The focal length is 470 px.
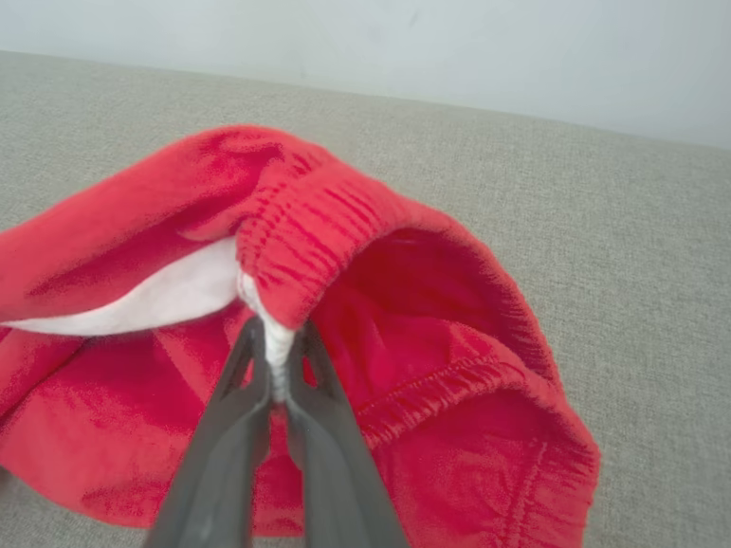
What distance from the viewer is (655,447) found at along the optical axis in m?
0.176

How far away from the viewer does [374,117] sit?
320 millimetres

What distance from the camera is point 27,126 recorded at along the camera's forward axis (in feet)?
0.992

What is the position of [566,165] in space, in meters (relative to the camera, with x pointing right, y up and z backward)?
(0.112, 0.060, -0.287)

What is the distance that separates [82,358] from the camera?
159 millimetres

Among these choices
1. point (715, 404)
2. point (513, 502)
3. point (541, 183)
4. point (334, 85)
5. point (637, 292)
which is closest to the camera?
point (513, 502)

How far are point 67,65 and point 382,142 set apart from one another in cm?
28.5

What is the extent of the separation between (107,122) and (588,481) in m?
0.337

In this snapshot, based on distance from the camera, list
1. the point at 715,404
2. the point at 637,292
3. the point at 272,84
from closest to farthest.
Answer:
the point at 715,404 → the point at 637,292 → the point at 272,84

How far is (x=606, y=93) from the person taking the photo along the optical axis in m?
0.448

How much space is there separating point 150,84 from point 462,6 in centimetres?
27.2

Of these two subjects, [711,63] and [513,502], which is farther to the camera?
[711,63]

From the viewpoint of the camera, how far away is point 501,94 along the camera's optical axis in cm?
47.2

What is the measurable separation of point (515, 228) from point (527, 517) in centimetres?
14.2

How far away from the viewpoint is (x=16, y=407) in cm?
15.2

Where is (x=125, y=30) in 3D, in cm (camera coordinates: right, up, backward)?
(-27.9, 28.6, -53.1)

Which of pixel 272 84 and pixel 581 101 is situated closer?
pixel 272 84

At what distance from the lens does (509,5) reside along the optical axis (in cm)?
42.3

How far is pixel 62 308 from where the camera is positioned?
11.6 cm

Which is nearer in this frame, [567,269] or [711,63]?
[567,269]

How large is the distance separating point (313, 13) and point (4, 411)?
0.445 metres

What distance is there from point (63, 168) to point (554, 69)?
0.405 meters

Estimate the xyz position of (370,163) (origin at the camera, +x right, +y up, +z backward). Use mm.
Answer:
(2, 63, -279)
